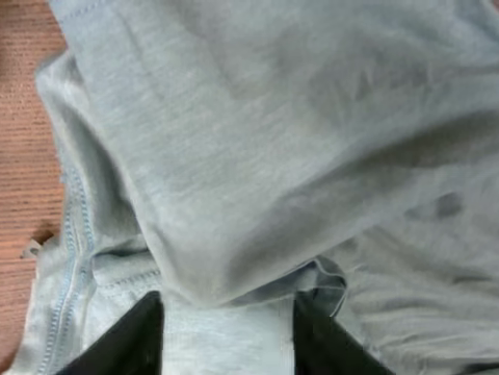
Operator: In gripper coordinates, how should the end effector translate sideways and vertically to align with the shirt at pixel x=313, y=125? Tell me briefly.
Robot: You'd move 37 millimetres to the right and 32 millimetres up.
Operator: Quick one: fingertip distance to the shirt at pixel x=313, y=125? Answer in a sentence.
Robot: The gap from the gripper tips to the shirt at pixel x=313, y=125 is around 90 millimetres.
